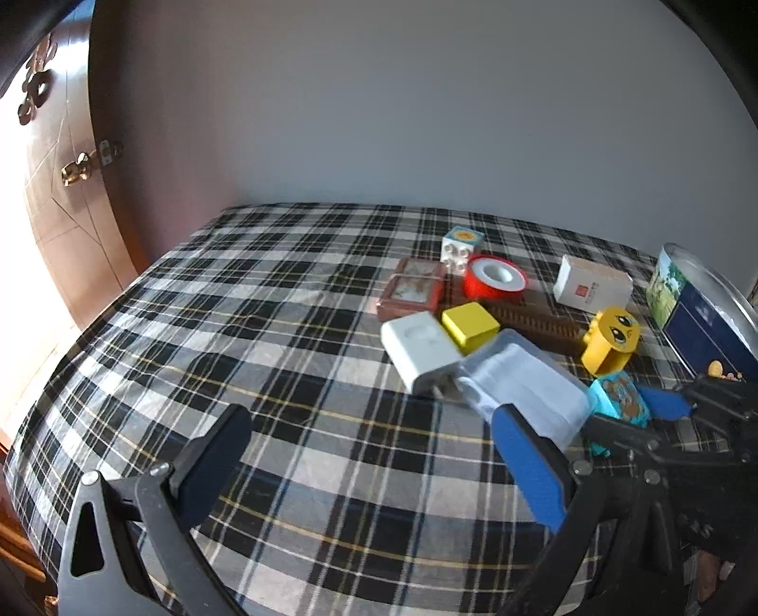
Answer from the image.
Input: Which side of the image centre is crowded by the white carton at (585, 285), left or right?
Output: right
Input: Which half of the picture (right or left) would you mask so that the white carton at (585, 285) disappears?
Output: right
